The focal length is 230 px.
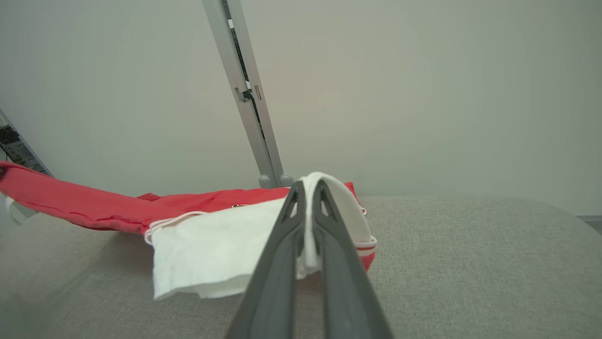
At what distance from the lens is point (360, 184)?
2.135 ft

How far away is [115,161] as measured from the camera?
31.51 inches

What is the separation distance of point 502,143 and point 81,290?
2.660 feet

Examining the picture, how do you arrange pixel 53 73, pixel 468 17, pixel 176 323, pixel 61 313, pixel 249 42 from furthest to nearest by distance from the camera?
1. pixel 53 73
2. pixel 249 42
3. pixel 468 17
4. pixel 61 313
5. pixel 176 323

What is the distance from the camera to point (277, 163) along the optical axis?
0.673m

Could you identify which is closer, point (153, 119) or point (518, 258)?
point (518, 258)

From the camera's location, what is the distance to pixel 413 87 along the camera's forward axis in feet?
1.622

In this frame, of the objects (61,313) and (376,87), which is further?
(376,87)

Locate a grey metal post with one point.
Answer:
[245, 94]

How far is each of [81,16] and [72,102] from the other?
0.283 metres

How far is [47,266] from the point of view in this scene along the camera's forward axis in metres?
0.337

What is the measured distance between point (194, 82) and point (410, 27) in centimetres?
50.7

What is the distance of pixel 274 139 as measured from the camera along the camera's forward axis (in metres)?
0.630

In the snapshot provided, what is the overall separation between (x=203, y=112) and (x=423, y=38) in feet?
1.791

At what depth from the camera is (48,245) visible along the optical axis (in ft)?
1.261

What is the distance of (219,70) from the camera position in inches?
22.00

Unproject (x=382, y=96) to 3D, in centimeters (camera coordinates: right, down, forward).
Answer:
(18.2, -16.0, 51.7)

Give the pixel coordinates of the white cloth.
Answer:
[207, 254]

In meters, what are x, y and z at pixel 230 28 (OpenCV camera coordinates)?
(-0.158, -0.314, 0.512)
